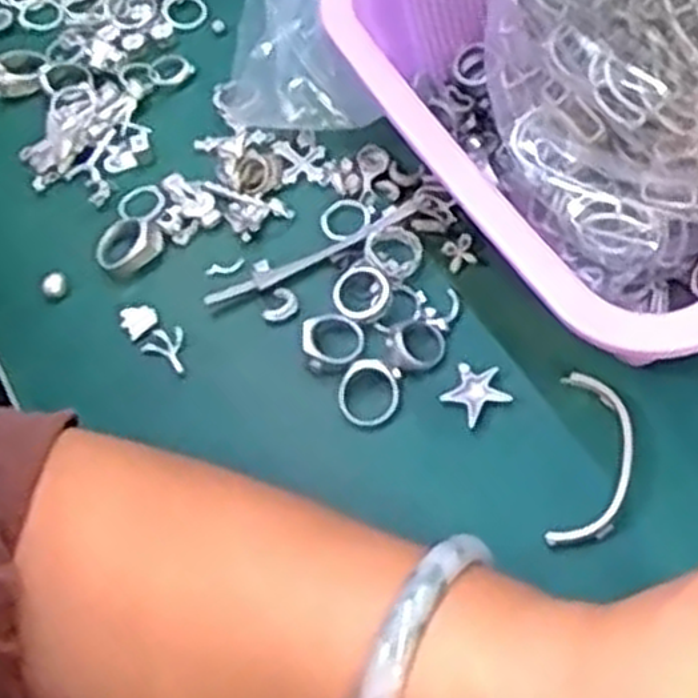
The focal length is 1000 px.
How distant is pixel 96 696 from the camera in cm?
31.0

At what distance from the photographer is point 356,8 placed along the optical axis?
0.41m

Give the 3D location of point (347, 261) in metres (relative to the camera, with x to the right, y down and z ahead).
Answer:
(0.000, -0.037, 0.420)

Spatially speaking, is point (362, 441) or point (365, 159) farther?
point (365, 159)

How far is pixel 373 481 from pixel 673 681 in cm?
16.3

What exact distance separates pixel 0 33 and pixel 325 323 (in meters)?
0.25

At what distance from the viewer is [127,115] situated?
478 millimetres

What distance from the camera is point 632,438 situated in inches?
14.38

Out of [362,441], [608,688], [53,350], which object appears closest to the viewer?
[608,688]

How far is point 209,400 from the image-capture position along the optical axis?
1.338 ft

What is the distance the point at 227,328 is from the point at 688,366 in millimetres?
184

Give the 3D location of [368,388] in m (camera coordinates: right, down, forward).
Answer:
(0.008, 0.014, 0.393)

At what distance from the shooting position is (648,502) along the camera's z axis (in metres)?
0.36

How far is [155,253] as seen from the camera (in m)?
0.44

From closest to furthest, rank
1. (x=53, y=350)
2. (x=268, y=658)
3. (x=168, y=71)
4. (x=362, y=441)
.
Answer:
(x=268, y=658)
(x=362, y=441)
(x=53, y=350)
(x=168, y=71)

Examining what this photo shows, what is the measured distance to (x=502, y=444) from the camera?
37.6cm

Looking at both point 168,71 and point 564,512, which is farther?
point 168,71

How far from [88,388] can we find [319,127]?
0.489 feet

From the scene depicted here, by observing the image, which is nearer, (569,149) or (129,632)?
(129,632)

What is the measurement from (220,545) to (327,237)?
0.17 meters

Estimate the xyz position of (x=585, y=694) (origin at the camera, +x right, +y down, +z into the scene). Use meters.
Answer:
(0.056, 0.081, 0.244)

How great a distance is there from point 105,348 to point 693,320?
0.24 meters

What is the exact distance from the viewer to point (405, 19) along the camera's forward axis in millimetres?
421
